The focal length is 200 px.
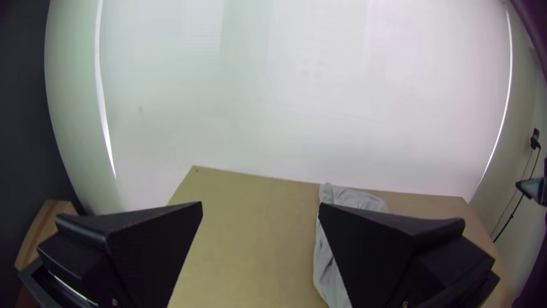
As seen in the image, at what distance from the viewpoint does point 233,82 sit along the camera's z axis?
48.9 centimetres

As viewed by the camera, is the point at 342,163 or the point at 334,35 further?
the point at 342,163

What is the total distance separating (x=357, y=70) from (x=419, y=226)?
51.4cm

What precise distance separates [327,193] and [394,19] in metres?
0.545

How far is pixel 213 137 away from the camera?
56.7 centimetres

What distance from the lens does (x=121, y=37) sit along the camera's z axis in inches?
16.86

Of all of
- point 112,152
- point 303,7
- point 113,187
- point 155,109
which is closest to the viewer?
point 303,7

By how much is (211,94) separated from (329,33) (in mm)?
354

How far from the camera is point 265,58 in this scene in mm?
455

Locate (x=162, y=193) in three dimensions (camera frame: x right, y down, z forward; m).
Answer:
(-0.380, 0.142, 0.687)

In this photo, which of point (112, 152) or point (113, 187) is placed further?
point (113, 187)

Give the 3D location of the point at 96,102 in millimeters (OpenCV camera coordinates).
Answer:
(-638, -209, 539)

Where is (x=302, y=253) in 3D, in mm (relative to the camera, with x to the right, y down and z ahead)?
(87, 202, 368)

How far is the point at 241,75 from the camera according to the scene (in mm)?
480

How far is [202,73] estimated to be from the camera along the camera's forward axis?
0.481 meters

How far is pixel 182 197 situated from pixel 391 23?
75.1 cm

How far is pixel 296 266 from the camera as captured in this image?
0.340 metres

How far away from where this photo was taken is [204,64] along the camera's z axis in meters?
0.470

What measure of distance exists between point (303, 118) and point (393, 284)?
1.658 feet

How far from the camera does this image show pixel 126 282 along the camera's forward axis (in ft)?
0.130

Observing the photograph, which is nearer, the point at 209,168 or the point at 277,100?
the point at 277,100

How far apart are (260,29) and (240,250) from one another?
1.681 ft

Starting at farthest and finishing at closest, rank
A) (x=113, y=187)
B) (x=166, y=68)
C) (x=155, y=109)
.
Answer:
(x=113, y=187), (x=155, y=109), (x=166, y=68)
